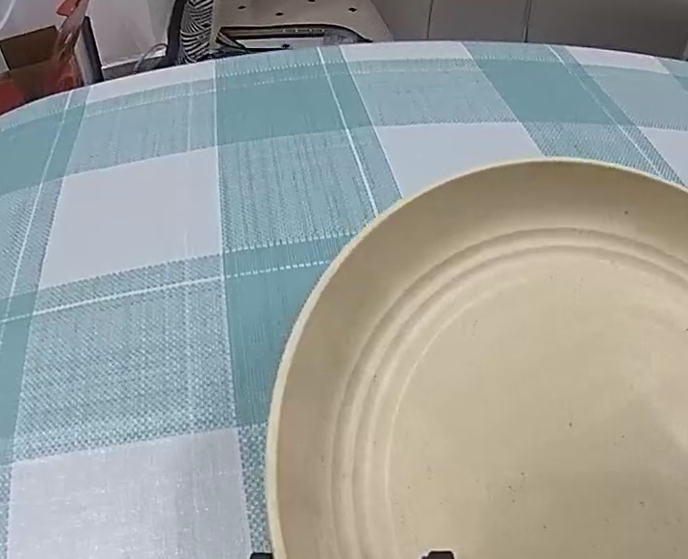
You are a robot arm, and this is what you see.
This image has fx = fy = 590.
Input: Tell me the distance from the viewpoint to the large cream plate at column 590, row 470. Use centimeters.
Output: about 14.8 cm
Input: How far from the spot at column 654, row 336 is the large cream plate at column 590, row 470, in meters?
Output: about 0.055 m
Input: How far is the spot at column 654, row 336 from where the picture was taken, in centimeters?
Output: about 17.4 cm
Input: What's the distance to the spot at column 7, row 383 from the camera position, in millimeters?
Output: about 185 mm
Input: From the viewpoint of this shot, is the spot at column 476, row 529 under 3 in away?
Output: no
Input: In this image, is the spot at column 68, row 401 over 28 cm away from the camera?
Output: no
